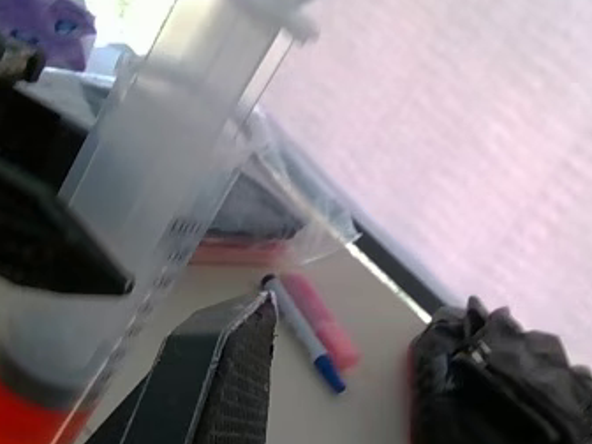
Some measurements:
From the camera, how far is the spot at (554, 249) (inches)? 30.7in
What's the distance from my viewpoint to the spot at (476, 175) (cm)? 82.6cm
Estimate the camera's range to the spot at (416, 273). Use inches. 34.8in
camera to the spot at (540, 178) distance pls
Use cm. 78.0cm
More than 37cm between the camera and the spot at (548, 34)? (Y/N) Y
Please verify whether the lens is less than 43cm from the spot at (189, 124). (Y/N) Y
